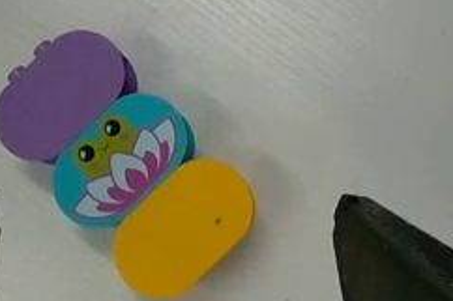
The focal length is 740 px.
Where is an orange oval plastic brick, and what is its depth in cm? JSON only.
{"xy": [199, 212], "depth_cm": 29.3}
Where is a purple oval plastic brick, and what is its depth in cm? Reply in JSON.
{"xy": [79, 73], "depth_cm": 30.9}
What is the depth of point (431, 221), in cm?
30.9
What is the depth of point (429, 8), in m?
0.322
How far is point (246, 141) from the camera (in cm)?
32.6
